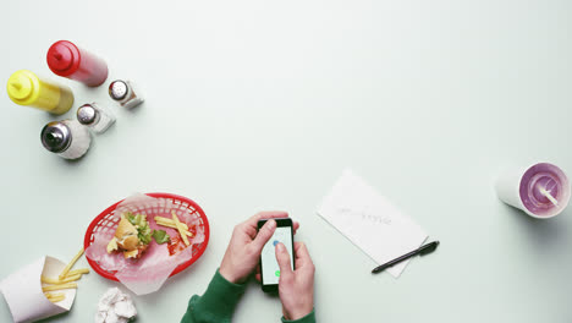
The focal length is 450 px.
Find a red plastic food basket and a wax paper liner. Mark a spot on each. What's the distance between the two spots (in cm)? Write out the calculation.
Red plastic food basket: at (114, 220), depth ≈ 83.0 cm
Wax paper liner: at (154, 255), depth ≈ 82.3 cm
Gap across the image ≈ 9.9 cm
Depth gap = 83.0 - 82.3 = 0.7 cm
Total distance = sqrt(gap across the image^2 + depth gap^2) = sqrt(9.9^2 + 0.7^2) = 9.9 cm
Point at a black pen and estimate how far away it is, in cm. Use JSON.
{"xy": [407, 256], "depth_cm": 80.7}
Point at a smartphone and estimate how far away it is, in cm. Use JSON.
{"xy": [270, 253], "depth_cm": 79.5}
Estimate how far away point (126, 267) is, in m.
0.81
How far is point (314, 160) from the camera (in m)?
0.83
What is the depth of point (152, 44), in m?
0.86
